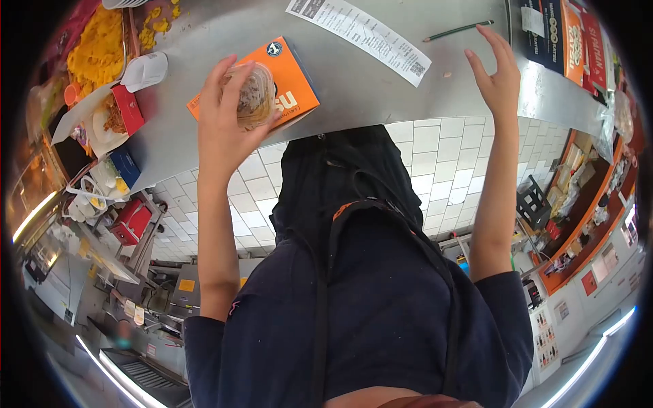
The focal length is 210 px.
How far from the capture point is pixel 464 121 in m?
1.18

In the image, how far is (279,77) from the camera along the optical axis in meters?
0.23

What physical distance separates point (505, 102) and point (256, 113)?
0.33 metres

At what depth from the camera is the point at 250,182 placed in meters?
1.47

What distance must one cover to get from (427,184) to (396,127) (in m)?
0.57

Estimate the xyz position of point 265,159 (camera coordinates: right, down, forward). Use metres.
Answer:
(-0.445, -0.270, 1.351)

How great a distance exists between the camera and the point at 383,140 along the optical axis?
521mm

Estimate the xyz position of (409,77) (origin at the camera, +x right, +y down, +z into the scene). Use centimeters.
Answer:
(12.7, -19.8, 28.2)

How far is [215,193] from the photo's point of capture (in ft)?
0.79

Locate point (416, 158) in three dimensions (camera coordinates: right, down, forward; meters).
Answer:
(0.600, -0.290, 1.387)

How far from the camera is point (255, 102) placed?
0.695 feet

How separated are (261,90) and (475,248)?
1.247 ft

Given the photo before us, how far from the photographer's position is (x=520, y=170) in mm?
1539

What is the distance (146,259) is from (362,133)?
251.8 cm

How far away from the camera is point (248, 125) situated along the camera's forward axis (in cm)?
23.1

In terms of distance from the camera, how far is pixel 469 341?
0.443 feet

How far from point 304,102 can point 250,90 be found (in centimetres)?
7.8
